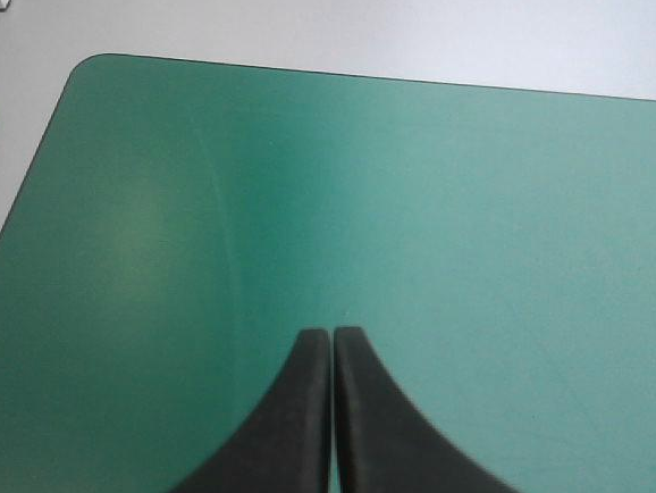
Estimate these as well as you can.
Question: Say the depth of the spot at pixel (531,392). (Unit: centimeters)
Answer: ~35.2 cm

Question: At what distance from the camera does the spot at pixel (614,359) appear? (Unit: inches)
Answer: ~14.4 in

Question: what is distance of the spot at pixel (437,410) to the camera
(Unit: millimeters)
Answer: ~344 mm

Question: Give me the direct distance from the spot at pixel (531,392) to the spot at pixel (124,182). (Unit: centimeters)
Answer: ~30.4 cm

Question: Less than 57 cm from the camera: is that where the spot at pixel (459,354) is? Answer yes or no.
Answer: yes

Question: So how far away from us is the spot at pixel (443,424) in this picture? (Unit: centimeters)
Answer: ~33.9 cm

